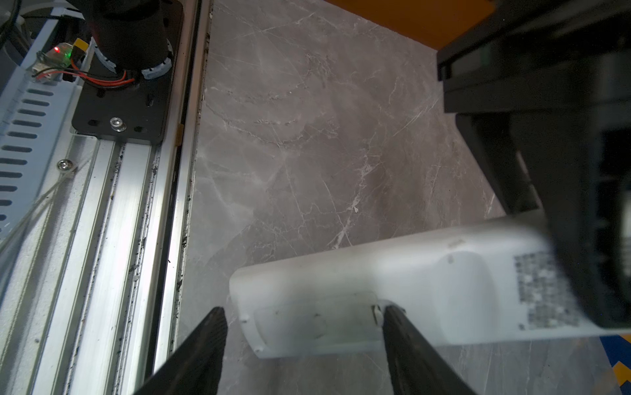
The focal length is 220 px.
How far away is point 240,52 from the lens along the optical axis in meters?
0.311

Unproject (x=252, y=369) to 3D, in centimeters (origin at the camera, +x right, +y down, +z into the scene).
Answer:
(-4.9, 14.8, 19.5)

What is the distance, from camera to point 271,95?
0.306m

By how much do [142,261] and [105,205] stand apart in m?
0.058

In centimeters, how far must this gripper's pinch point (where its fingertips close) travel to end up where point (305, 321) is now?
0.8

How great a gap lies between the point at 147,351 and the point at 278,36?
0.400 metres

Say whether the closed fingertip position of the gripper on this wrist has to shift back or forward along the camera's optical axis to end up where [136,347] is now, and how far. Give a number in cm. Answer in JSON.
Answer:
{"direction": "forward", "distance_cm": 8.1}

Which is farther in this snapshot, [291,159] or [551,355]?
[551,355]

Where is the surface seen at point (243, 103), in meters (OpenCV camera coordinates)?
(-0.083, -0.105, 0.284)

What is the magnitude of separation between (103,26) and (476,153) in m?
0.282

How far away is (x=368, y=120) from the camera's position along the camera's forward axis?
365 millimetres

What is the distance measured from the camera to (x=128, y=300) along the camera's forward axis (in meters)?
0.183

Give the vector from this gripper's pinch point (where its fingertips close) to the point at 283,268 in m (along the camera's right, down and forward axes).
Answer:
(-0.011, -0.015, 0.013)

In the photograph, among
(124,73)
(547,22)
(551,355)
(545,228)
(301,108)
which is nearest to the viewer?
(547,22)

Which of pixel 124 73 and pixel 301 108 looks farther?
pixel 301 108

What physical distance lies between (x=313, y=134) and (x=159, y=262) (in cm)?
22.5

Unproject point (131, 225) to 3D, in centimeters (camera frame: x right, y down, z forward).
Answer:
(-15.9, 3.0, 20.0)

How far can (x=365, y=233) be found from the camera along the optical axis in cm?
28.8

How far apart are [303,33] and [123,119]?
0.982 feet

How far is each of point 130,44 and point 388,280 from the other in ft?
0.910

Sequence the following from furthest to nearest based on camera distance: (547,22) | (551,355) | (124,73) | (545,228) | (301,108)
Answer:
1. (551,355)
2. (301,108)
3. (124,73)
4. (545,228)
5. (547,22)

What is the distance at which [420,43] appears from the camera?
0.533 metres

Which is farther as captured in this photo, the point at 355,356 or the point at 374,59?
the point at 374,59

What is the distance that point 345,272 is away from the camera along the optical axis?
3.74 inches

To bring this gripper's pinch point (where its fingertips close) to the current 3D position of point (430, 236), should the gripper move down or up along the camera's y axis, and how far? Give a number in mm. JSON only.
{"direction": "up", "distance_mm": 33}

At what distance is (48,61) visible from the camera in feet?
0.694

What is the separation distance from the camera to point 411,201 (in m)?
0.340
